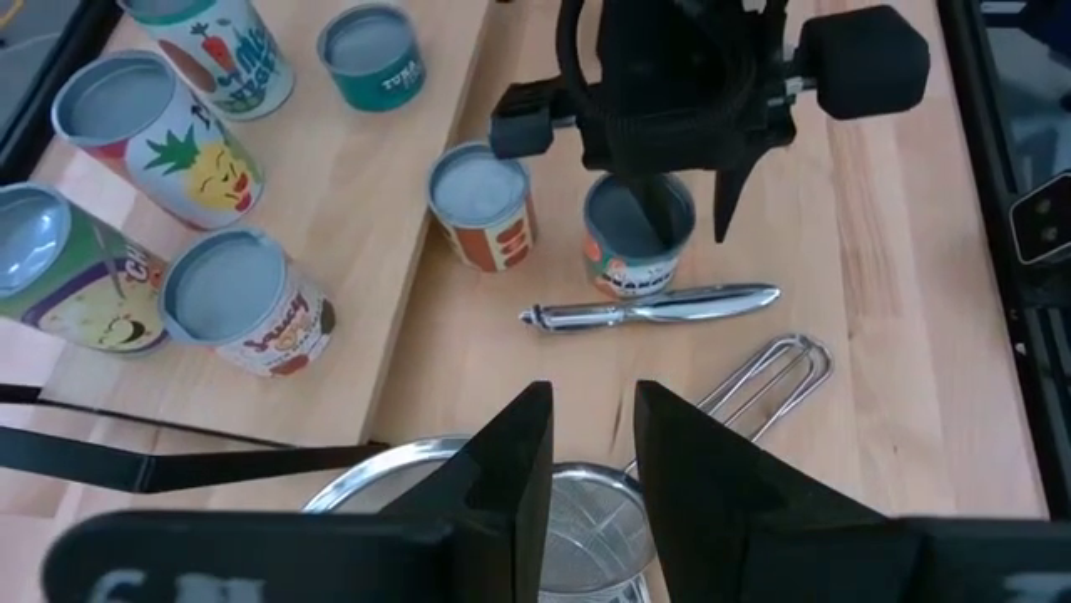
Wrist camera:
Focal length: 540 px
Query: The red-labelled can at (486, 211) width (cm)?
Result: 5.9
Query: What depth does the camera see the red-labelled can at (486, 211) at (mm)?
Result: 330
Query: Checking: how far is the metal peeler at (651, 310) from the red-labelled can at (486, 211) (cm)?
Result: 12.0
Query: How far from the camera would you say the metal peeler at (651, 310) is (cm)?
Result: 34.1
